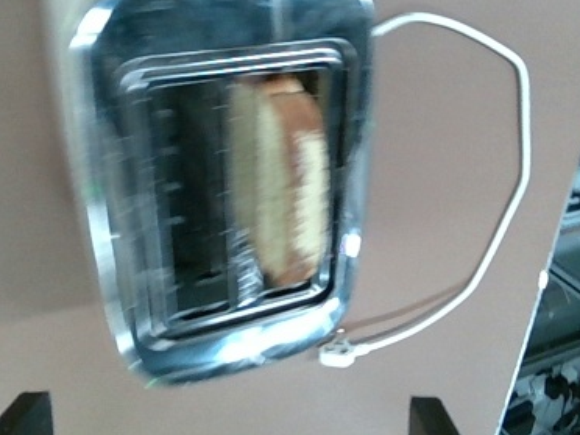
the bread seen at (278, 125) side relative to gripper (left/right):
right
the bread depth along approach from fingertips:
12.4 cm
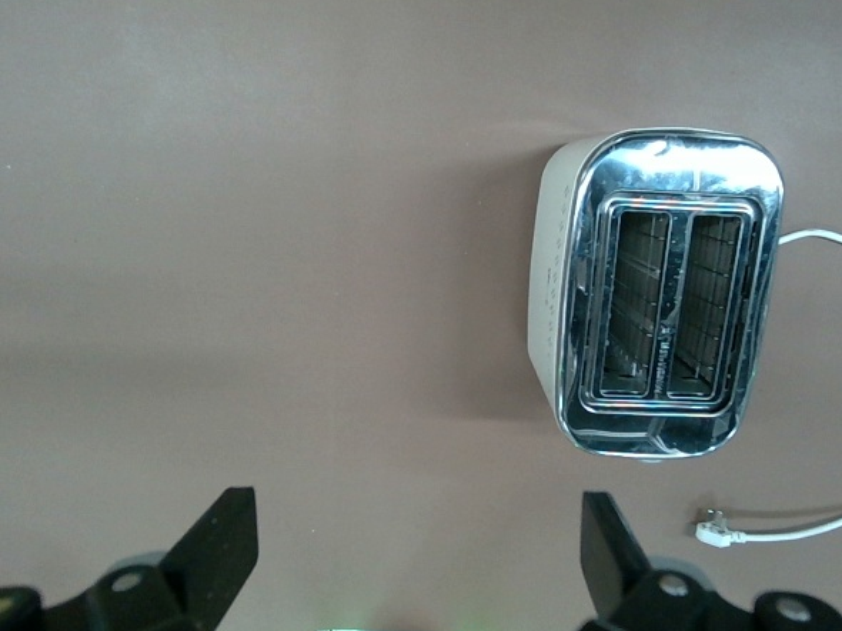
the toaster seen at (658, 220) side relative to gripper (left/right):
right
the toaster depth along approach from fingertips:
24.5 cm
